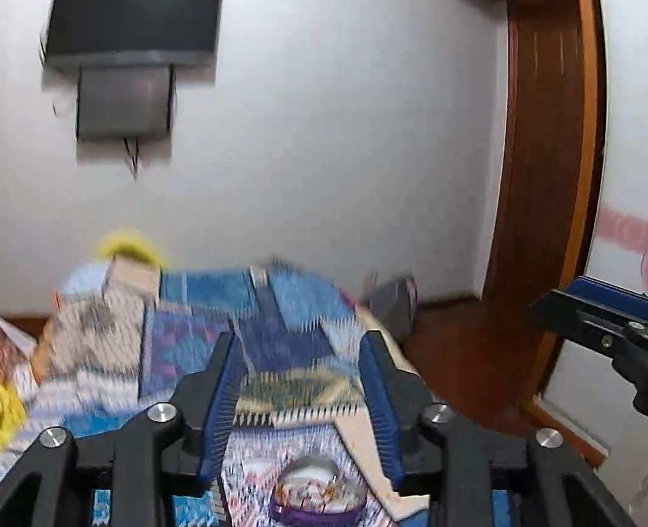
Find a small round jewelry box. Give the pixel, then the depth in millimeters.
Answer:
(318,496), 340 millimeters

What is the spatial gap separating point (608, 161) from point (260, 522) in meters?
1.344

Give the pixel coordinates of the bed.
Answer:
[204,343]

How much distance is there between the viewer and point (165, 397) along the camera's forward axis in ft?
1.821

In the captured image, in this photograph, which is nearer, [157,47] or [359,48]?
[157,47]

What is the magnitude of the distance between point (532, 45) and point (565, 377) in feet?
5.909

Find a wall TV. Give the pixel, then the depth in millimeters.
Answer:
(134, 16), 1103 millimeters

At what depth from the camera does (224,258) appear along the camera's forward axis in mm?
1667

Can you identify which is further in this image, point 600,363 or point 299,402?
point 600,363

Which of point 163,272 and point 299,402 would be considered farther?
point 163,272

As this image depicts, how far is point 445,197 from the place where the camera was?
2.079 m

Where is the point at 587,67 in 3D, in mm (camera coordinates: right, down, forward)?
(901, -637, 897)

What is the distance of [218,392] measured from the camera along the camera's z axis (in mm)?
88

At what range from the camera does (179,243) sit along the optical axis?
1555mm

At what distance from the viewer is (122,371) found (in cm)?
60.6

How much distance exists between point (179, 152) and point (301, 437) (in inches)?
52.07

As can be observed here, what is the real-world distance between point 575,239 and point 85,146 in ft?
6.185

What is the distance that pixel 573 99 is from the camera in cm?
151.6

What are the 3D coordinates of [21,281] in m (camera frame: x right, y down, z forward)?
(-1.345, 0.100, 1.276)

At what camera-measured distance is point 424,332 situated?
203.8 centimetres
